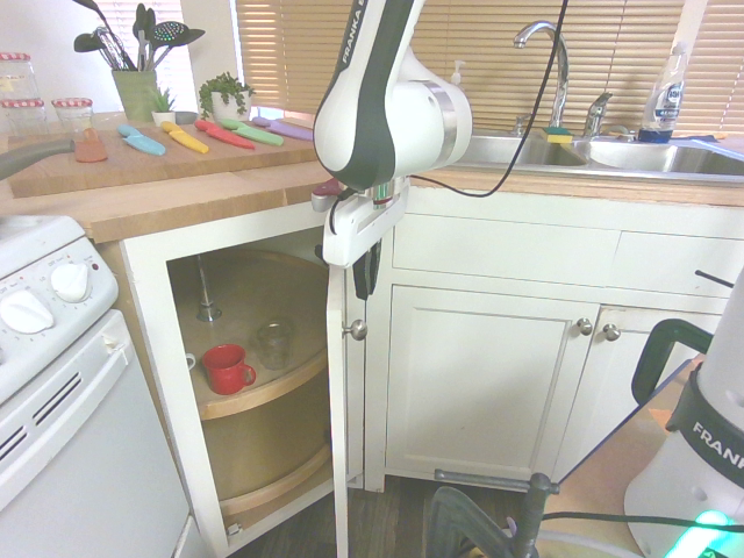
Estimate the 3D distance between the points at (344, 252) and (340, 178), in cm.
12.9
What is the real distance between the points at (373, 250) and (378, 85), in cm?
30.5
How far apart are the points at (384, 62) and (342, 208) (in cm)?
20.3
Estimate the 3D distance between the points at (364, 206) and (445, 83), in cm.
17.2
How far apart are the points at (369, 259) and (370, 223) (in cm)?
6.6
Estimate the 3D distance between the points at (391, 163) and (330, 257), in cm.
17.5
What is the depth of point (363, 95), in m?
0.391
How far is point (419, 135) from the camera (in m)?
0.435
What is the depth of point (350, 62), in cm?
39.2
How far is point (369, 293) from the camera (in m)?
0.681
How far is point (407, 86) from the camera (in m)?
0.445
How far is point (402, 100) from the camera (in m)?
0.427
